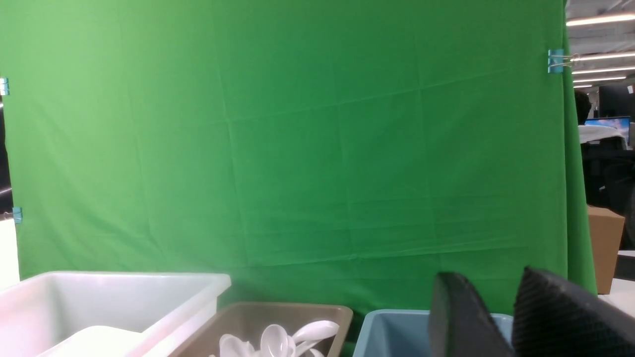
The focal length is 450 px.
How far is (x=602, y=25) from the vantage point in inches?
130.41

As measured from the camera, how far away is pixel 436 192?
68.8cm

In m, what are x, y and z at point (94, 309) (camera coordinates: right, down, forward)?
(-0.427, 0.226, 0.832)

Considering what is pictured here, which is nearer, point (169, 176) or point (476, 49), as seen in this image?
point (476, 49)

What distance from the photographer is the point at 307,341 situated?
71.0cm

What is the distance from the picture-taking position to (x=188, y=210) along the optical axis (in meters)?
0.809

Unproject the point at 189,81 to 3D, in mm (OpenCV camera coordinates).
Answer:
(-237, -182, 780)

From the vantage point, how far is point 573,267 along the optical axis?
69.2 cm

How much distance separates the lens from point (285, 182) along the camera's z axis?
0.751 m

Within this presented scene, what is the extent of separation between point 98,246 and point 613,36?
3.715m

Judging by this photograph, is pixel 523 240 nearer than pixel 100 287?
Yes

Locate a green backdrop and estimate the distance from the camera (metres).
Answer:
(298, 148), 0.737 metres

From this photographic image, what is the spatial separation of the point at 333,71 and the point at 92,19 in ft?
1.549

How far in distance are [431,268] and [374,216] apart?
12.0 cm

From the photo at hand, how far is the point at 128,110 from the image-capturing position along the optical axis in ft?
2.708

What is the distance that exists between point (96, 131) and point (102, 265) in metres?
0.259

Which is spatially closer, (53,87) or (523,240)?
(523,240)

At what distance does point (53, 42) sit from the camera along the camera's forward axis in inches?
33.82
